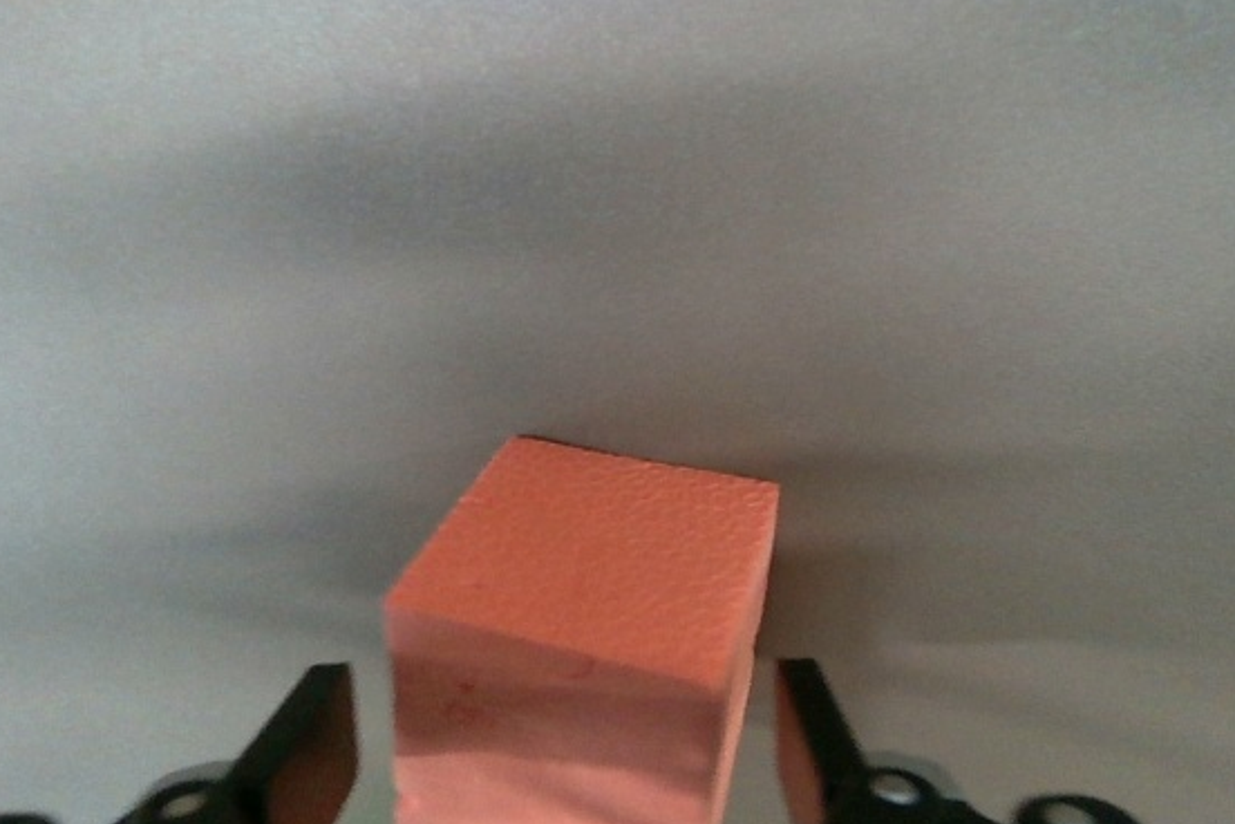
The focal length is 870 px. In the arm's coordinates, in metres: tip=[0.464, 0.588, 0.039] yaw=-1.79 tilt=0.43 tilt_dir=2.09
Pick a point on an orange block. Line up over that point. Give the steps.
Orange block: pixel (576, 616)
Where the gripper would land: (566, 690)
Offset right in the picture ~ 0.008 m
Offset up in the picture ~ 0.029 m
Picture right, in the arm's axes = (cos(yaw), sin(yaw)) = (cos(-1.79), sin(-1.79)) = (-0.217, -0.976)
Picture up, in the arm's axes = (-sin(yaw), cos(yaw)) = (0.976, -0.217)
Move = offset right * picture right + offset up * picture up = 0.008 * (-0.217, -0.976) + 0.029 * (0.976, -0.217) = (0.027, -0.014) m
Target = tip + move = (0.464, 0.588) + (0.027, -0.014) = (0.491, 0.574) m
Distance to move = sqrt(0.027**2 + (-0.014)**2) = 0.030 m
Lined up already (within 0.02 m)? 0.030 >= 0.02, so no
